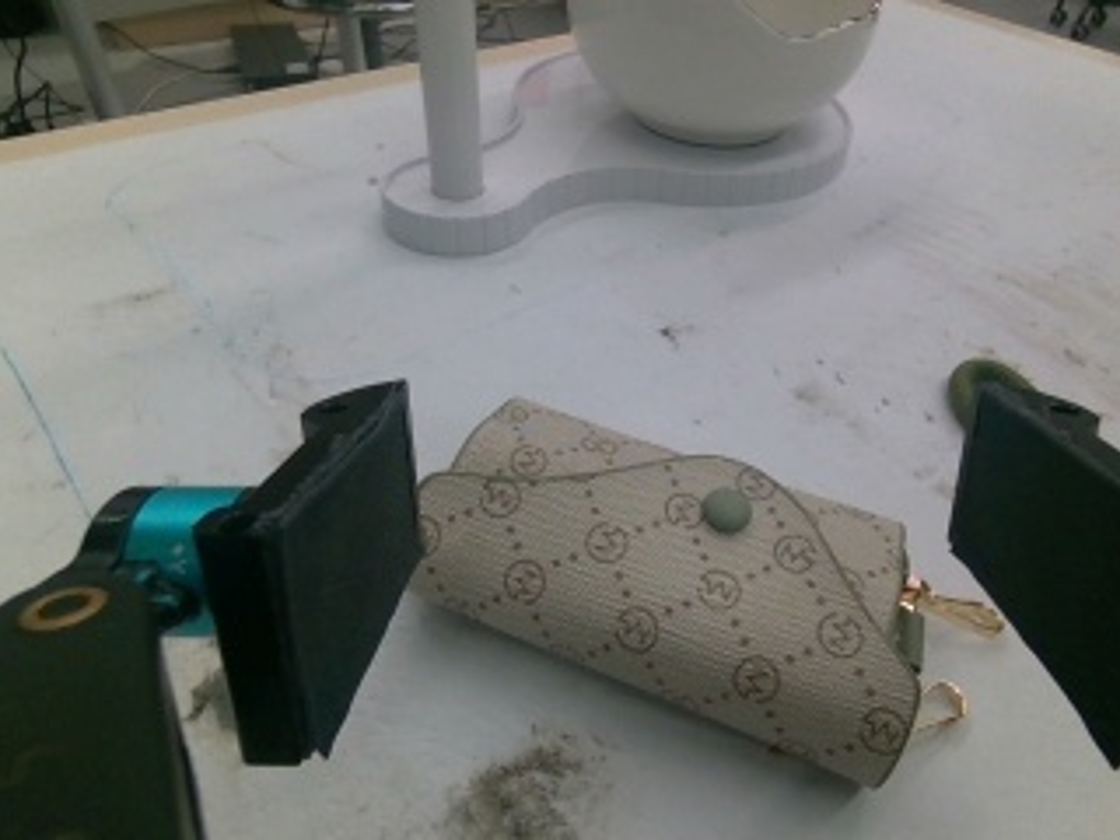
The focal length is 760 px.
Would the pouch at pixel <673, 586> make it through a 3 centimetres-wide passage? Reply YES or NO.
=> NO
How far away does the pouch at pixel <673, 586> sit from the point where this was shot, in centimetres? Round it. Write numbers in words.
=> fifteen centimetres
